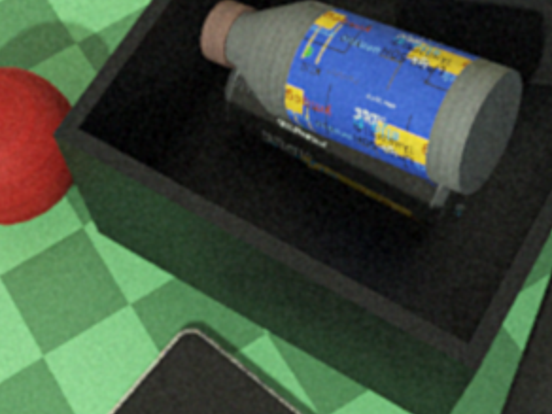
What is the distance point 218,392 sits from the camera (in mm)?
532

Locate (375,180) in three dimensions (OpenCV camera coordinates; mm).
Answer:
(48, -13, 530)

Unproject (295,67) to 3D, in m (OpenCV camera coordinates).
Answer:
(0.009, -0.061, 0.471)

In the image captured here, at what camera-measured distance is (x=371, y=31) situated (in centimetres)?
46.8

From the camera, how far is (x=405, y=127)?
1.473ft

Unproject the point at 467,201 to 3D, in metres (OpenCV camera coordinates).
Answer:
(0.100, -0.003, 0.573)

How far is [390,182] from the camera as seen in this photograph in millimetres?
526

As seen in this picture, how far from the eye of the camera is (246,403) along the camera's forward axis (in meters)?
0.530

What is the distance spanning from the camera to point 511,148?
58.4cm

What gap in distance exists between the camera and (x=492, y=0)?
0.527m

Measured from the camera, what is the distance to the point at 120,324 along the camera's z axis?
55.4cm

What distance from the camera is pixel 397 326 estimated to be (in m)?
0.428
